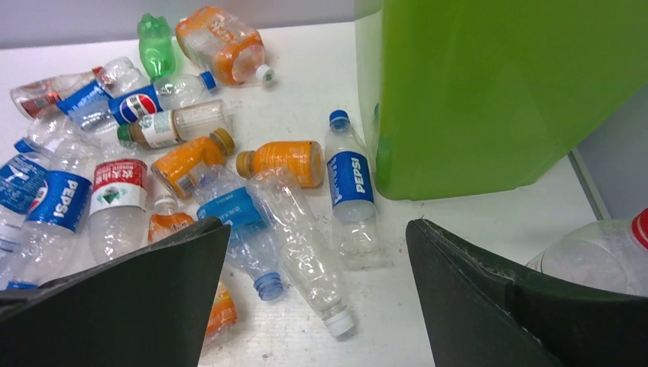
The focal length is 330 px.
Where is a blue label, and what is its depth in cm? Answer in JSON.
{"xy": [61, 198], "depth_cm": 45.2}
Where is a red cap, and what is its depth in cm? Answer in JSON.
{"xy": [639, 222], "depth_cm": 20.6}
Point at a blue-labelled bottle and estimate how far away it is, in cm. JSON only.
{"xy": [223, 199], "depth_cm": 44.9}
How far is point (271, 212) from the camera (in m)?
0.407
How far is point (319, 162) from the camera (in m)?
0.464
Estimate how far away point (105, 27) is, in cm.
67.7
